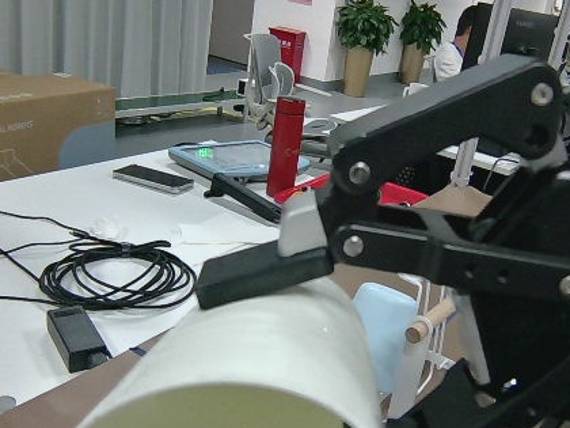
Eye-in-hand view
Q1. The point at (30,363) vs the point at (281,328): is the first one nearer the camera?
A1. no

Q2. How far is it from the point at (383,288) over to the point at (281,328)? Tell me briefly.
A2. Best guess: 42.9cm.

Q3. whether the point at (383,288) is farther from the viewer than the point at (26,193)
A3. no

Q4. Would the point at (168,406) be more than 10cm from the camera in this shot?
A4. yes

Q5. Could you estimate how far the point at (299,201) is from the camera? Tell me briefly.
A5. I'd estimate 17.8cm.

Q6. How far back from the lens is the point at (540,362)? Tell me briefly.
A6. Roughly 17.0cm from the viewpoint.

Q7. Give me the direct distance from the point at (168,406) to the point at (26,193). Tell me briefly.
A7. They're about 118.2cm apart.

